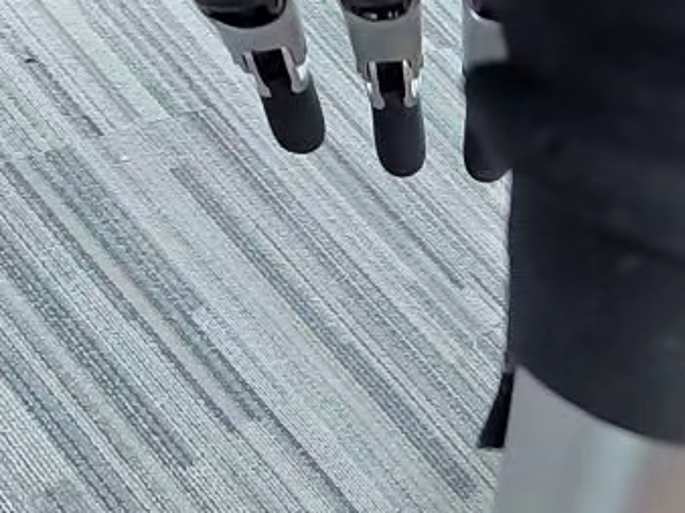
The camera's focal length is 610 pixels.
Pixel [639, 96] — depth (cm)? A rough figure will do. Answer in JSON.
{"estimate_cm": 4}
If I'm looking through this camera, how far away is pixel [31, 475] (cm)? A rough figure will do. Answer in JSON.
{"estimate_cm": 54}
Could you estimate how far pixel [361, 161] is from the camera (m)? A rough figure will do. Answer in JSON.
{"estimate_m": 0.89}
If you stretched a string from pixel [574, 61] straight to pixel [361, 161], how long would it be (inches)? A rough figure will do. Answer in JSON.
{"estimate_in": 34}
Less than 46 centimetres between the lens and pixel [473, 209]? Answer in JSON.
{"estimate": false}
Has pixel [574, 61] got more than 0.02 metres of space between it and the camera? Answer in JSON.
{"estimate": true}
